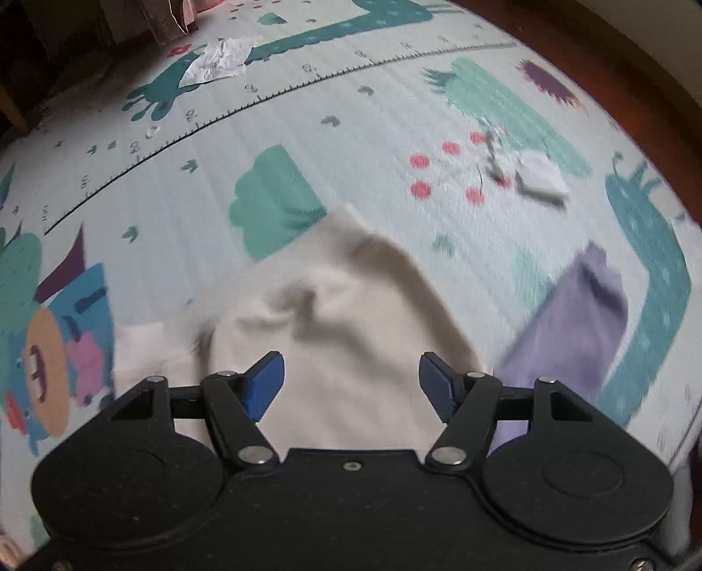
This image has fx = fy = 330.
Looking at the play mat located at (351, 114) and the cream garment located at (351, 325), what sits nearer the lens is the cream garment.
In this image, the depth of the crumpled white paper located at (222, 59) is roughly 18 in.
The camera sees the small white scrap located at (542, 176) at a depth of 14 in.
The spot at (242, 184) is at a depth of 14 in.
